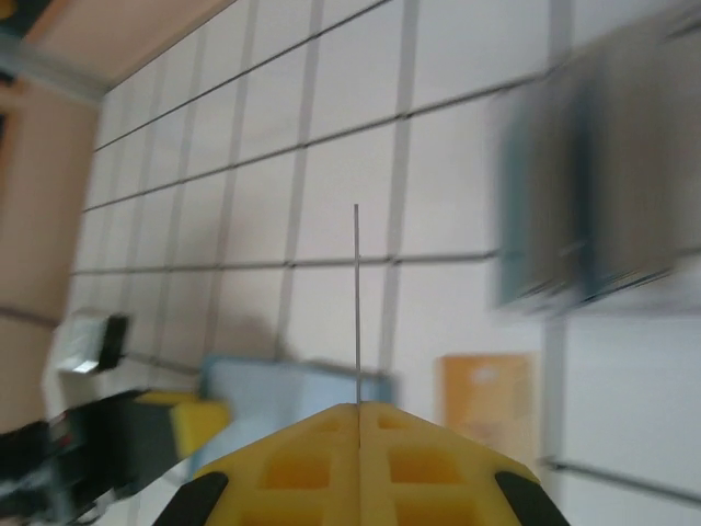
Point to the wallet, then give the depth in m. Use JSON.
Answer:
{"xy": [296, 397], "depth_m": 0.310}

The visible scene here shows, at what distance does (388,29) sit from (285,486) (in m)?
0.326

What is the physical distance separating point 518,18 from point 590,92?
2.75 inches

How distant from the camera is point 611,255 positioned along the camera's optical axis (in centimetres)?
20.0

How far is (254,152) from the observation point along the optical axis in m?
0.401

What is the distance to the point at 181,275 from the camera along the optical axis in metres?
0.453

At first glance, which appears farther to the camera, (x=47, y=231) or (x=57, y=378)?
(x=47, y=231)

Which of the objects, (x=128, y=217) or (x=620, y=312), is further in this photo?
(x=128, y=217)

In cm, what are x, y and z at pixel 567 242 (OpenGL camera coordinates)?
(10.8, 1.2, -21.3)

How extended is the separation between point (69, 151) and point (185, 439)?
651 mm

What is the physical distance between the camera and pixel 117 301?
0.546 m

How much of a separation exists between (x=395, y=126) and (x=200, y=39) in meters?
0.348

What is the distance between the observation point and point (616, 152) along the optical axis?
0.206 meters

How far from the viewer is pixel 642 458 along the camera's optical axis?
0.181 metres

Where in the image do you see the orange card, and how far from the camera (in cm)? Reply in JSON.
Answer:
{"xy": [487, 400], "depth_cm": 22.6}

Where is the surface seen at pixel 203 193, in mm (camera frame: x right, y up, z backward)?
(-154, 78, -451)

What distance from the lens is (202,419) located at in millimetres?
294

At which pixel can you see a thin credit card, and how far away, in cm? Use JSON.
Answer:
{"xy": [357, 296], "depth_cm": 29.5}

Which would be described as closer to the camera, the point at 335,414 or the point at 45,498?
the point at 335,414

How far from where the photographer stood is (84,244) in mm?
661
